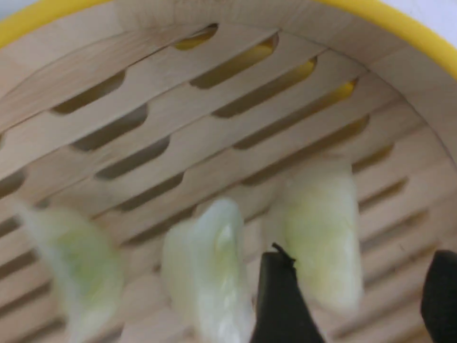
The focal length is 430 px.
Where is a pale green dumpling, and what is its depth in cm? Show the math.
Pixel: (313, 217)
Edges: (266, 239), (357, 233)
Apparent size = √((357 - 266)² + (239 - 233)²) = 91 px
Actual size ≈ 3.2 cm
Distance = focal length · actual size / apparent size = 430 · 3.2 / 91 = 15.1 cm
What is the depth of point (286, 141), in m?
0.162
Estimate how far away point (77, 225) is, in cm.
14.8
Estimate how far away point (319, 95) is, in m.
0.162
